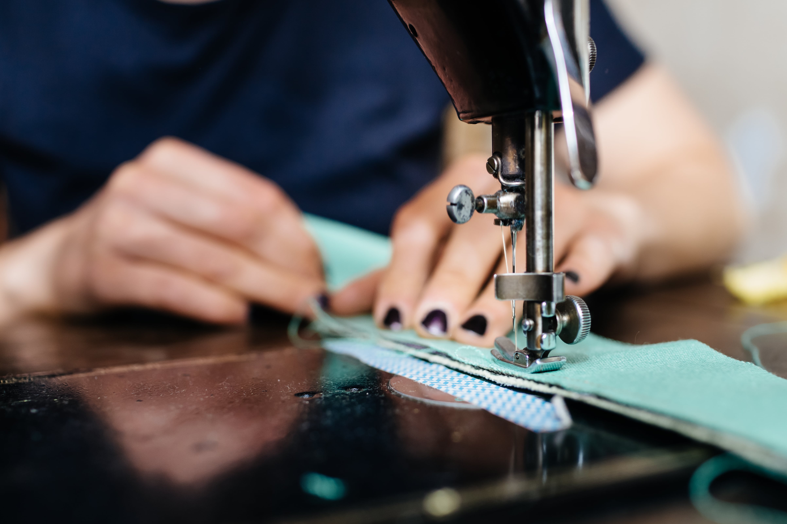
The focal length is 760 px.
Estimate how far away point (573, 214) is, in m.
0.348
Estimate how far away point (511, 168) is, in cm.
23.5
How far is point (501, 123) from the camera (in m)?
0.237
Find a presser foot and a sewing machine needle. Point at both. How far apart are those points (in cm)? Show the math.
Presser foot: at (526, 356), depth ≈ 23.3 cm
Sewing machine needle: at (514, 270), depth ≈ 24.3 cm
Difference in the image plane ≈ 2.7 cm
Depth difference = 24.3 − 23.3 = 1.0 cm
Total distance = √(difference in the image plane² + depth difference²) = √(2.7² + 1.0²) = 2.9 cm
